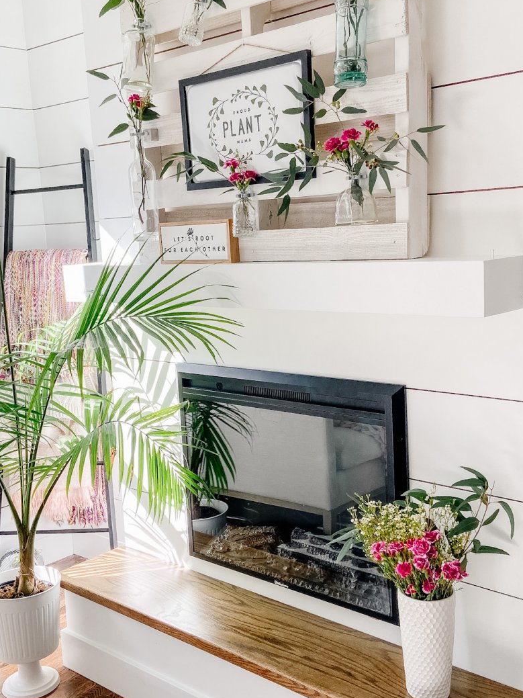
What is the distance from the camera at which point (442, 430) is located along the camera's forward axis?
1.84 m

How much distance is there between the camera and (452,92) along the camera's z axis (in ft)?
5.67

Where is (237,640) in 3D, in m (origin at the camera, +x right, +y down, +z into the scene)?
(-0.06, 0.72, 2.01)

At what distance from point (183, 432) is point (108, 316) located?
17.4 inches

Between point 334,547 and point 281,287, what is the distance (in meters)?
0.71

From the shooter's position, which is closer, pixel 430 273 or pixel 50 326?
pixel 430 273

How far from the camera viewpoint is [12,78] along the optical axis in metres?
3.03

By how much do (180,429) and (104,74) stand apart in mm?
1034

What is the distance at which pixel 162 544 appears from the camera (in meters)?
2.53

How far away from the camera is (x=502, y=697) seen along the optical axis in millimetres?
1757

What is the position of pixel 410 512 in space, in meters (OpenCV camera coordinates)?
(0.32, 0.35, 1.75)

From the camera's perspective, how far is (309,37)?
72.9 inches

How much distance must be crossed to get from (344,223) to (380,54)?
39 cm

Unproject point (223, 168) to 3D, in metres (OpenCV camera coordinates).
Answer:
(-0.09, -0.45, 2.05)

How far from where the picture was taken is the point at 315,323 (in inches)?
79.7

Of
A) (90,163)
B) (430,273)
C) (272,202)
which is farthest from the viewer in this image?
(90,163)

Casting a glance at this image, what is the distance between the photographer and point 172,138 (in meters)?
2.19

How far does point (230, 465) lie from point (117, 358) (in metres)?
0.53

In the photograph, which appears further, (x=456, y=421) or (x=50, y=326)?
(x=50, y=326)

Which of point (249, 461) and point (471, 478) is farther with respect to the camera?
point (249, 461)

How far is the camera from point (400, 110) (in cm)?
170

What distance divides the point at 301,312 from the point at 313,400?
0.73 feet

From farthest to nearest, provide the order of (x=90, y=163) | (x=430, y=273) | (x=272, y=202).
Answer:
1. (x=90, y=163)
2. (x=272, y=202)
3. (x=430, y=273)
